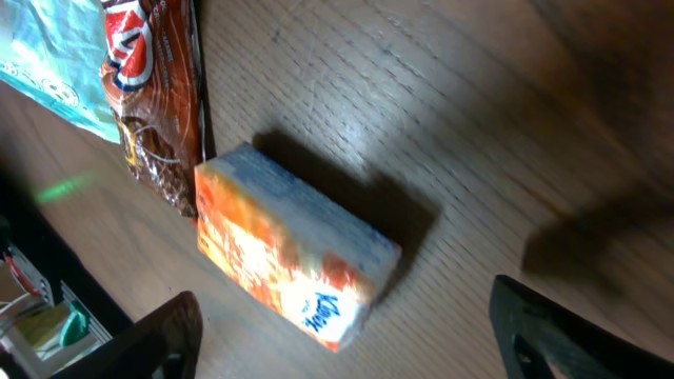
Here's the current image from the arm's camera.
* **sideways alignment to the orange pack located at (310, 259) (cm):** left 0.7
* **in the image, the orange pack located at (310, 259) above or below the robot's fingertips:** above
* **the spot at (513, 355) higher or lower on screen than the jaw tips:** lower
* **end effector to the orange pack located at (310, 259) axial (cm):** 1.7
